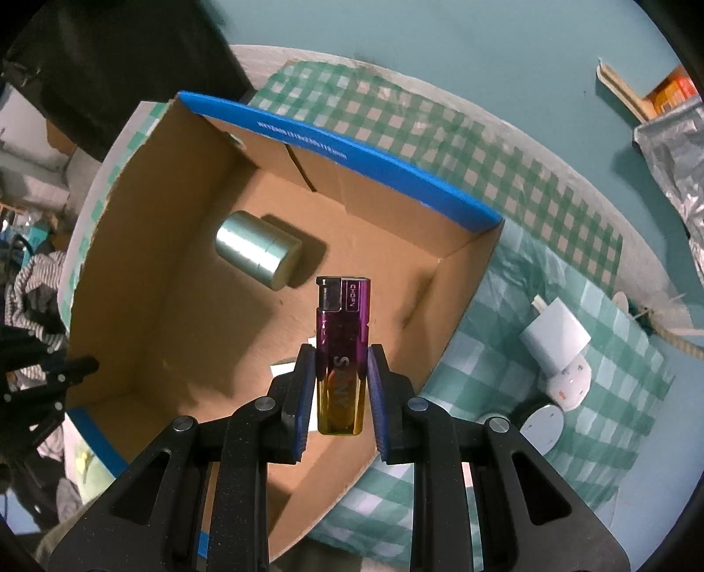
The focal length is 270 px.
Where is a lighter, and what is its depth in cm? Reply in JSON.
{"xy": [343, 298], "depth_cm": 10.9}
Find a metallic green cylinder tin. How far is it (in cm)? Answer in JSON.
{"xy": [253, 245], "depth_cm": 18.9}
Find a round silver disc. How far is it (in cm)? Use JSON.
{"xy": [544, 426], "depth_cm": 16.6}
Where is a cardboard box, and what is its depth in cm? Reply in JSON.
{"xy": [181, 332], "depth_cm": 23.7}
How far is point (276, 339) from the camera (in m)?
0.23
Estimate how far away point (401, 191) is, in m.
0.13
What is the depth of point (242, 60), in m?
0.69
